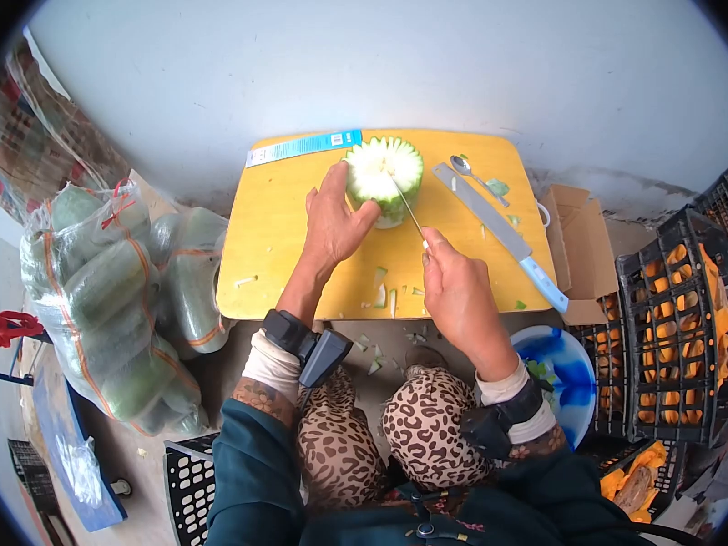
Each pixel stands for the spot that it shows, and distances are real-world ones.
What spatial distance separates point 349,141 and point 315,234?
312 millimetres

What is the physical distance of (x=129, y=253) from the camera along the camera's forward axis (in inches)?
14.20

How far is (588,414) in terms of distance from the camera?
47.3cm

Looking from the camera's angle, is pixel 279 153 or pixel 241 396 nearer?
pixel 241 396

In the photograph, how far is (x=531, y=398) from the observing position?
21.7cm

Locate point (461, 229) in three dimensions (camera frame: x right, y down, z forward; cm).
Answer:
(16.7, -7.6, 45.6)

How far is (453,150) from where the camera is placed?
1.681 ft

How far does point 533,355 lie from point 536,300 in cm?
35.3

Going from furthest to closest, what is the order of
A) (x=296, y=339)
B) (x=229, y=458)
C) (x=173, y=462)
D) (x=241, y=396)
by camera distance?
(x=173, y=462), (x=296, y=339), (x=241, y=396), (x=229, y=458)

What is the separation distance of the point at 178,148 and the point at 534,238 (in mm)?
855

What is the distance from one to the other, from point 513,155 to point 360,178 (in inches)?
14.81

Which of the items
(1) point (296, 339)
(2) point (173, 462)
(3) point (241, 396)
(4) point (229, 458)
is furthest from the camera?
(2) point (173, 462)

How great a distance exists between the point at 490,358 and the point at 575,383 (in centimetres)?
59.2

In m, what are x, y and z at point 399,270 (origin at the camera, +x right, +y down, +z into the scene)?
(0.055, -0.004, 0.432)

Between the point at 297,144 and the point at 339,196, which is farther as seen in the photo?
the point at 297,144

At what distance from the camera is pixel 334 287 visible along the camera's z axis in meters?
0.428

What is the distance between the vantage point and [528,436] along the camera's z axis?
0.217m

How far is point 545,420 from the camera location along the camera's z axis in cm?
21.8

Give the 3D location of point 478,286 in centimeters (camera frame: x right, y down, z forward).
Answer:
(10.3, 1.1, 23.9)

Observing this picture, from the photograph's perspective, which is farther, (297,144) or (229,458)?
(297,144)

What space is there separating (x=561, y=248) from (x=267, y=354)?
590 millimetres

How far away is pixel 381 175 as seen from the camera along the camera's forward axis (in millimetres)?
349

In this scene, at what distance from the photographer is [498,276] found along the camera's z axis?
420mm
